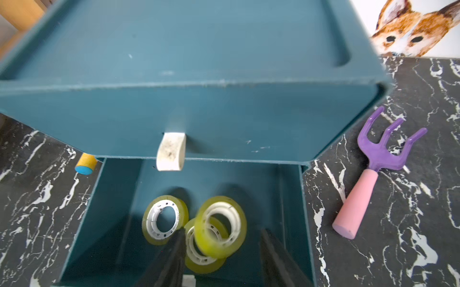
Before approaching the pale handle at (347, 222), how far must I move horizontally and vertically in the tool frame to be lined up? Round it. 0.16 meters right / 0.09 meters down.
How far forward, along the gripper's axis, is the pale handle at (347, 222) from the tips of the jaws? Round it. About 0.09 meters.
